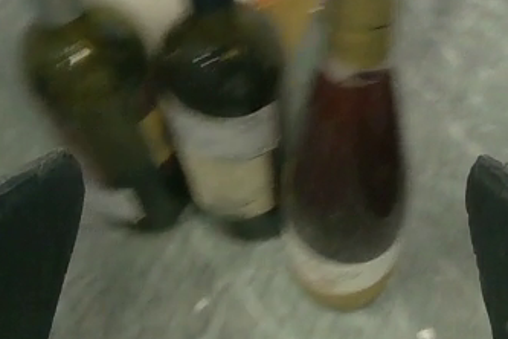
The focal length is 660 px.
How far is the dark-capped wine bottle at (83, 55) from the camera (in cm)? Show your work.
True size ≈ 6.5 cm
Endpoints: (29, 83), (136, 29)
Apparent size = √((136 − 29)² + (83 − 29)²) = 120 px
Distance = focal length × true size / apparent size = 660 × 6.5 / 120 = 35.8 cm
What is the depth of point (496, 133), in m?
0.551
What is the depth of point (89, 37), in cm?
34.8
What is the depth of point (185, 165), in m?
0.433
